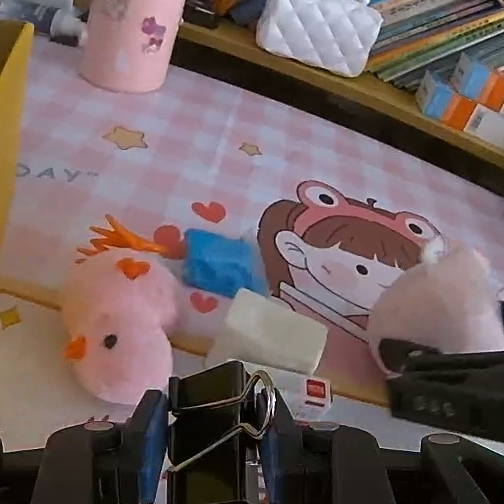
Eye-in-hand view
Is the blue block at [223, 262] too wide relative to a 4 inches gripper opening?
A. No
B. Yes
A. No
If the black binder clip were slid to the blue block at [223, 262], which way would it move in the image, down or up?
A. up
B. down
A. up
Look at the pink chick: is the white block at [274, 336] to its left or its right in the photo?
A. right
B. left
A. right
